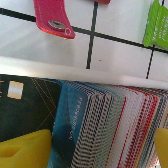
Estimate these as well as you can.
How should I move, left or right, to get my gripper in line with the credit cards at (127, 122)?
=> right
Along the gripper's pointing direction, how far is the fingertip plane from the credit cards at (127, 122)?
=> 0.012 meters
